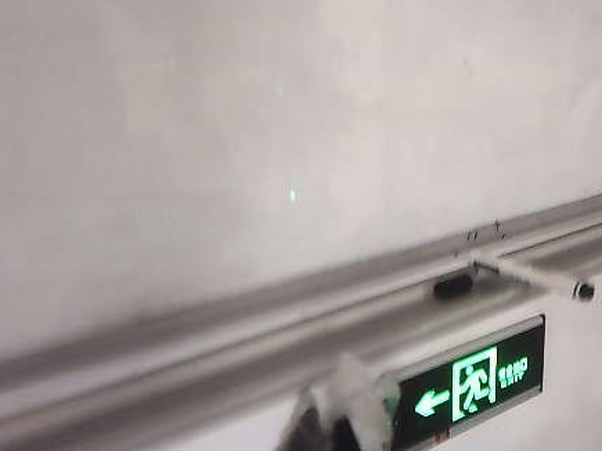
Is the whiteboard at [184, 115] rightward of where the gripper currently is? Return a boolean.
False

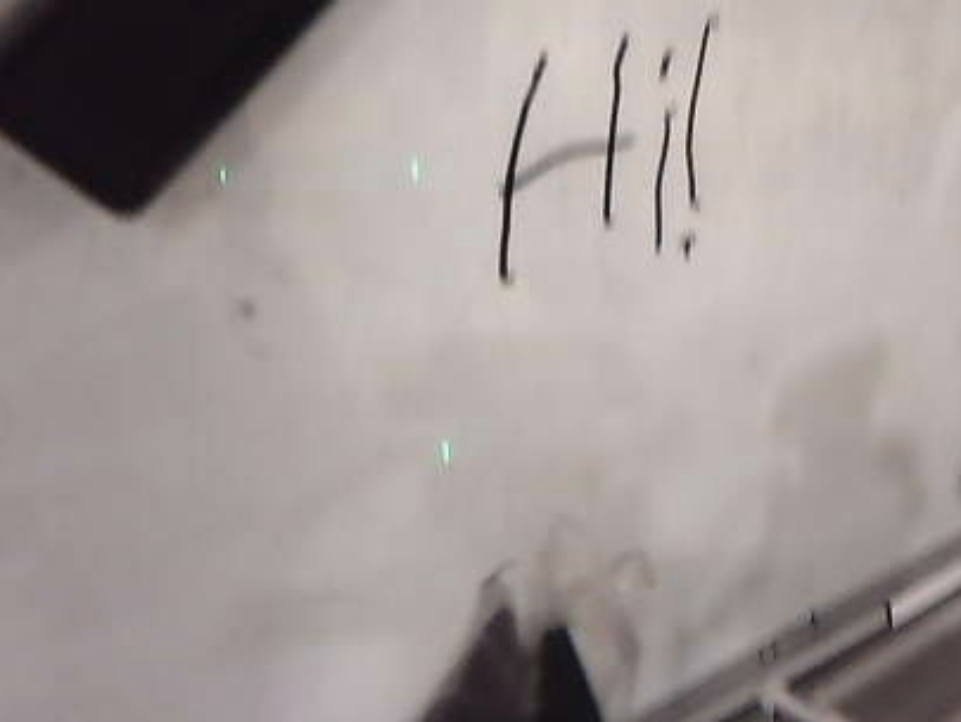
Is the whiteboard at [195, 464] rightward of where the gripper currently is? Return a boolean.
False

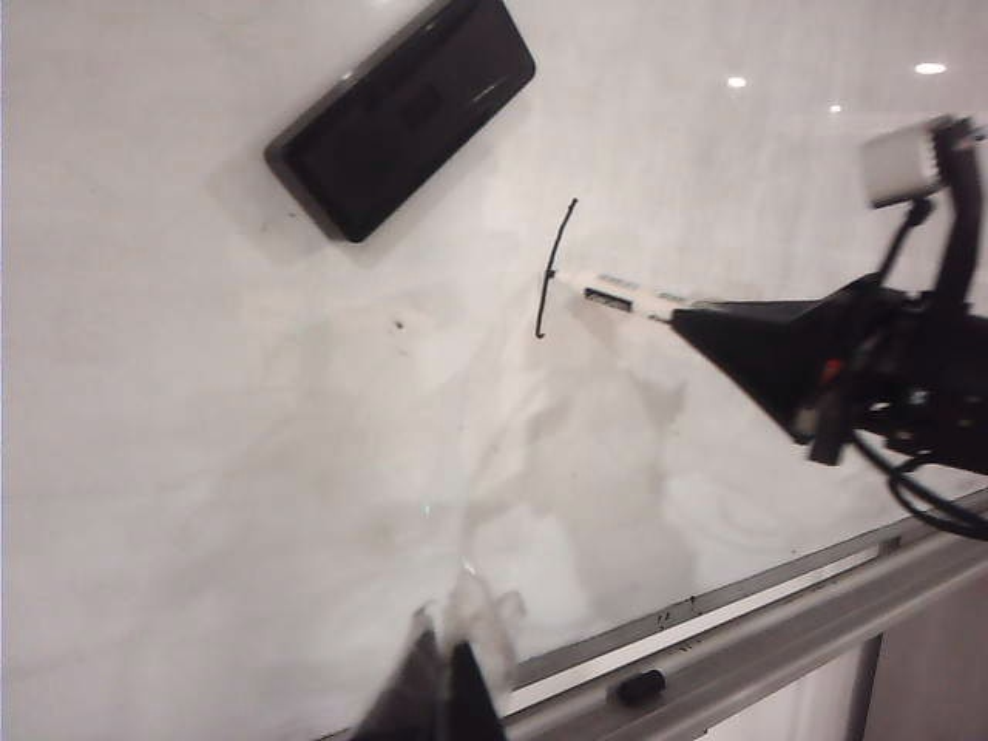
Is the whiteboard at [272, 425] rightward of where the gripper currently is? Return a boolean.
False

